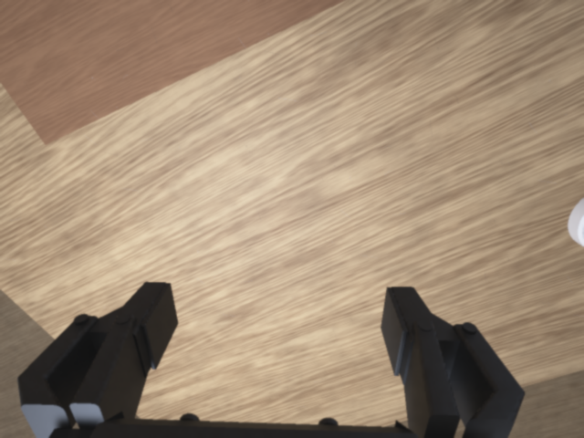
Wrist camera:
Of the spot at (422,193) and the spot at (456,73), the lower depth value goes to the spot at (456,73).
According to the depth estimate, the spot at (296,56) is 36.6 centimetres from the camera.
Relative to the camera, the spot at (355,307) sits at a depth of 51.1 centimetres.
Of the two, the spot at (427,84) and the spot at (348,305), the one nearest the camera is the spot at (427,84).
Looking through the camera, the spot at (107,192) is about 44.5 centimetres away.
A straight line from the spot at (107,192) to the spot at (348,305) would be 38.1 centimetres long.
